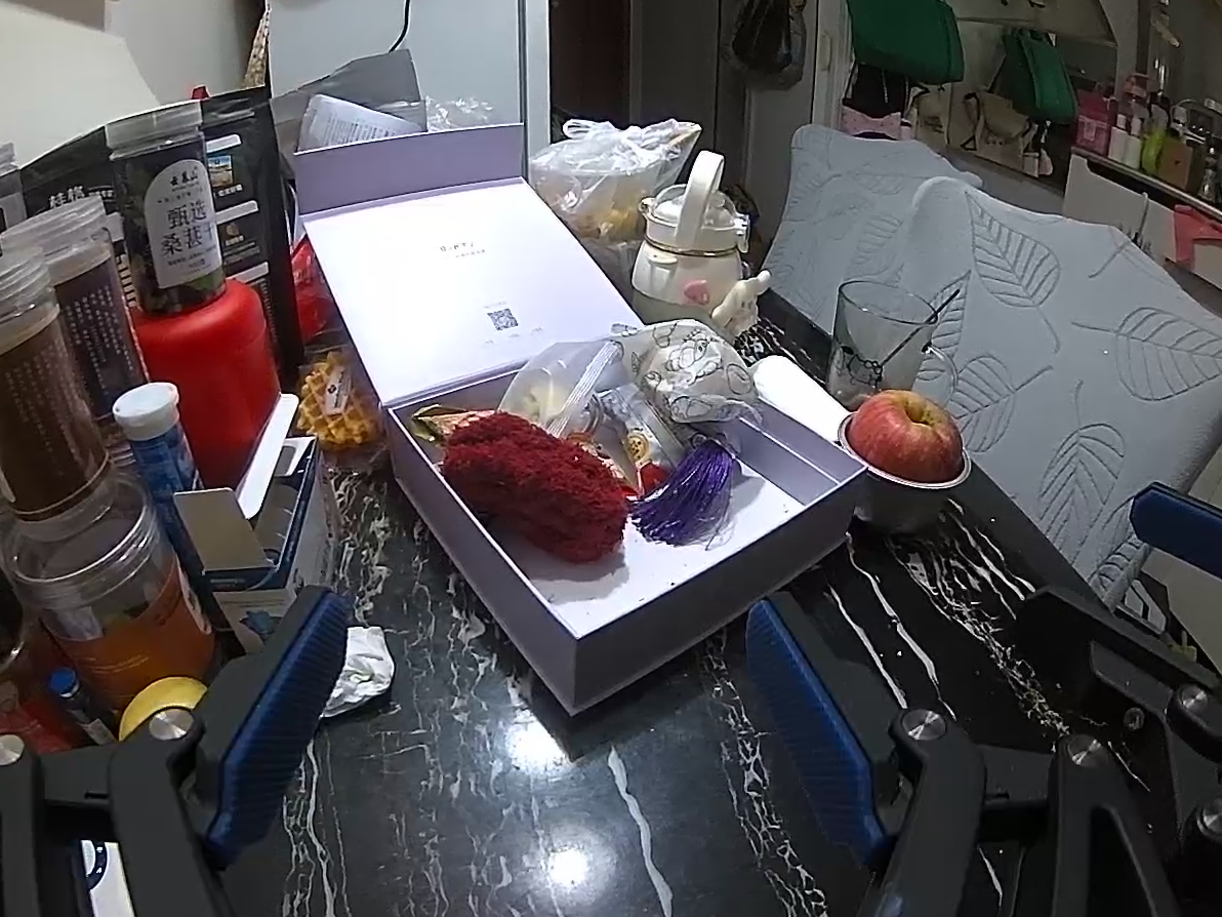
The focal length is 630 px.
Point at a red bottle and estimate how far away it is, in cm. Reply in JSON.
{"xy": [205, 369], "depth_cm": 31.6}
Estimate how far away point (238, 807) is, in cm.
6.4
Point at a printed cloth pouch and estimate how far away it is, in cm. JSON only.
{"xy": [691, 359], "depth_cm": 38.8}
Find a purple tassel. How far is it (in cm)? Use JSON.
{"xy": [691, 497], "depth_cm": 37.5}
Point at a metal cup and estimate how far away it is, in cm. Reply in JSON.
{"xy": [902, 507], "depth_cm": 34.7}
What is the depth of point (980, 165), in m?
1.82
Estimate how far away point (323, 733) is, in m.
0.26
